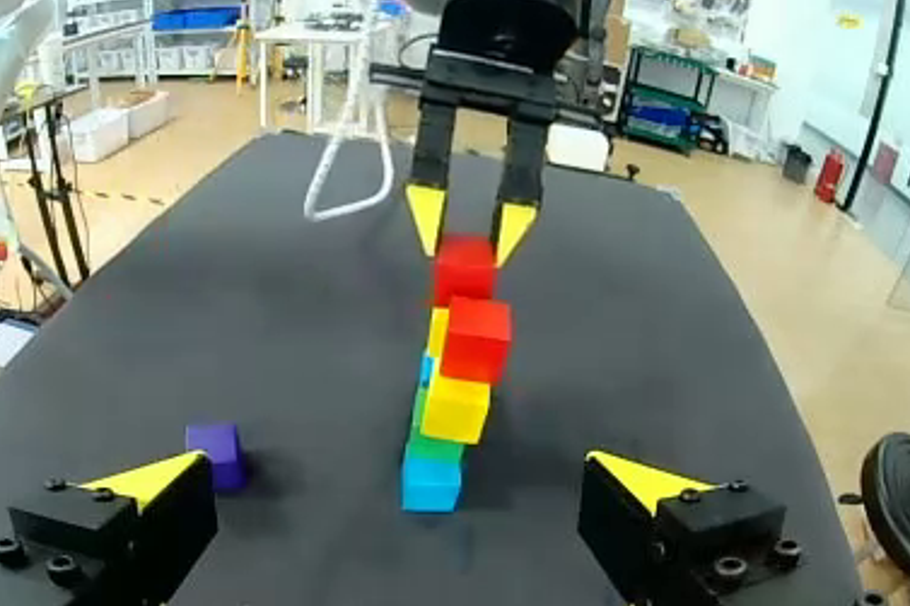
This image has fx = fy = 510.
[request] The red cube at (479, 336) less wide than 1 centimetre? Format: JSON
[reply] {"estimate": false}
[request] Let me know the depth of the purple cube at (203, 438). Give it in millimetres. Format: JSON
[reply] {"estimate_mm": 271}
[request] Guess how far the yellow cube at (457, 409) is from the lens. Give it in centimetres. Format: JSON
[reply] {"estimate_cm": 24.3}
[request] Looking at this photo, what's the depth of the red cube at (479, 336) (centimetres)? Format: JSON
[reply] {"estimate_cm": 23.5}
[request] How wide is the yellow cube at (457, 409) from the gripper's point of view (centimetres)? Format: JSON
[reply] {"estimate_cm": 3.1}
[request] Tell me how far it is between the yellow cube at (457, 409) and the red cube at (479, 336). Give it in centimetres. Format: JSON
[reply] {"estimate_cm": 3.9}
